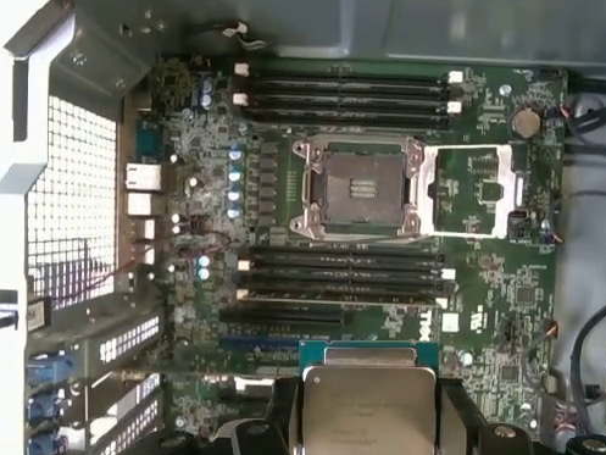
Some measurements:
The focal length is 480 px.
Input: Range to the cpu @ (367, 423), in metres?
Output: 0.151
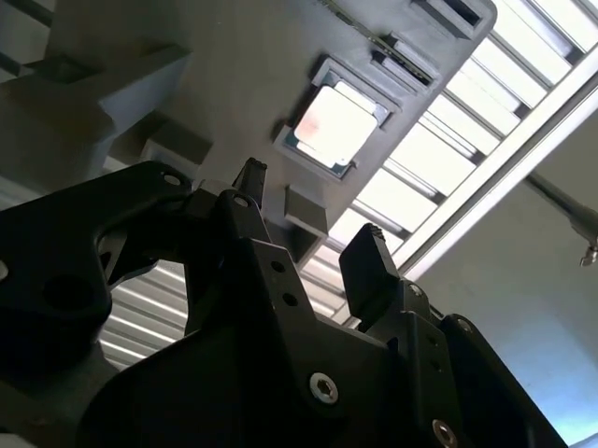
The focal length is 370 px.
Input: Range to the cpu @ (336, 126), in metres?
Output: 0.230
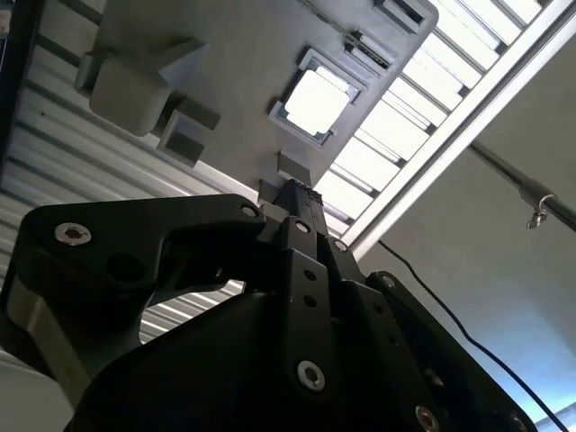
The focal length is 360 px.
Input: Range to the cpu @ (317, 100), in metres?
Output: 0.286
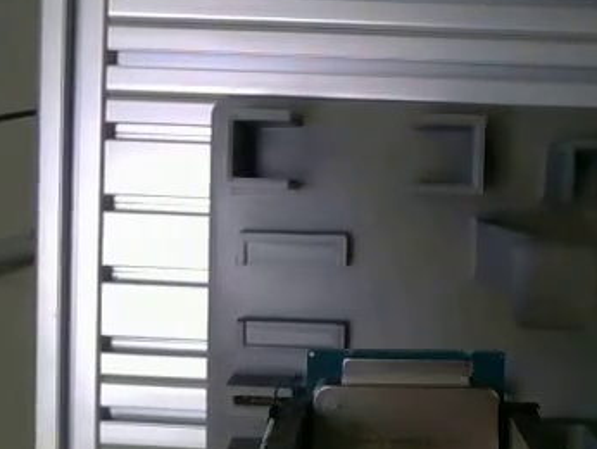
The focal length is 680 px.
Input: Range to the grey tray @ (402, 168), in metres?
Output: 0.361
